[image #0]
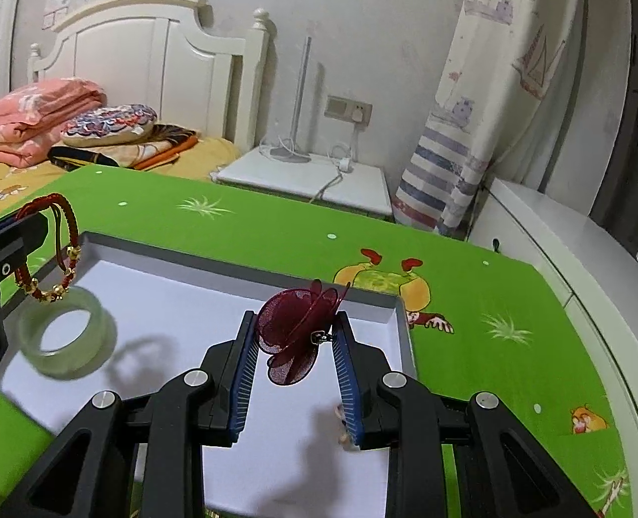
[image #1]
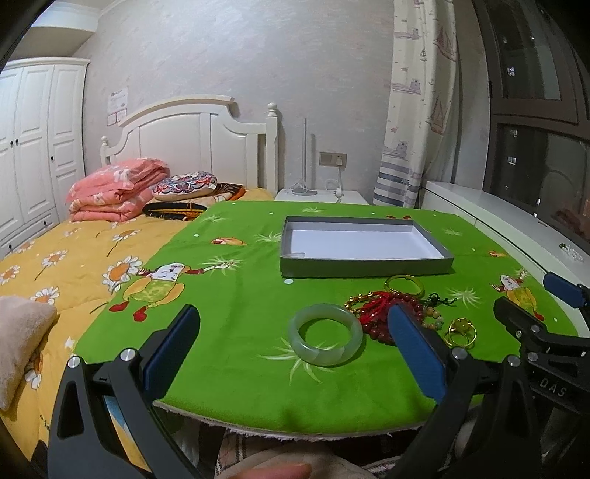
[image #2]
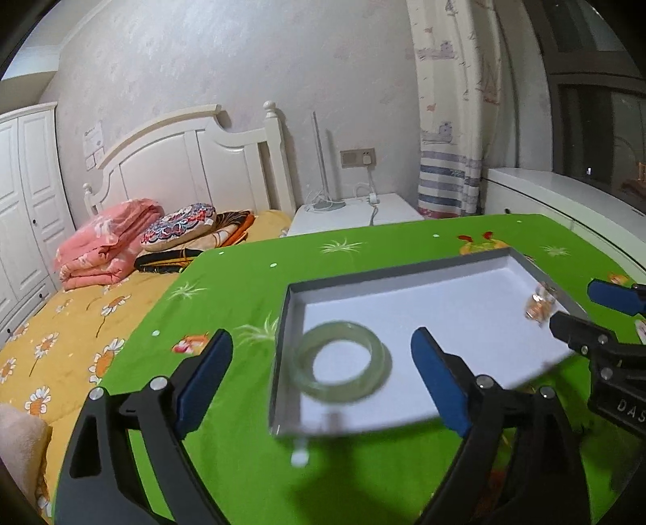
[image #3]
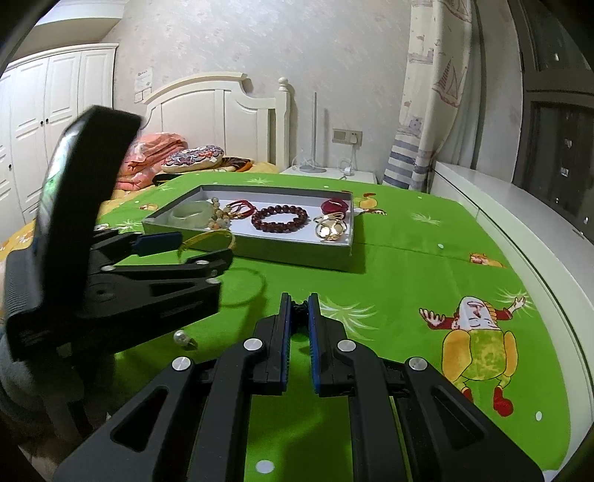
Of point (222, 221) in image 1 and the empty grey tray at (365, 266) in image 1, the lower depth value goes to the empty grey tray at (365, 266) in image 1.
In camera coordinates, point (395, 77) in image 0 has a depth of 96 cm.
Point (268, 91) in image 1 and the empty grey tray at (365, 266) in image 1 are 132 cm apart.
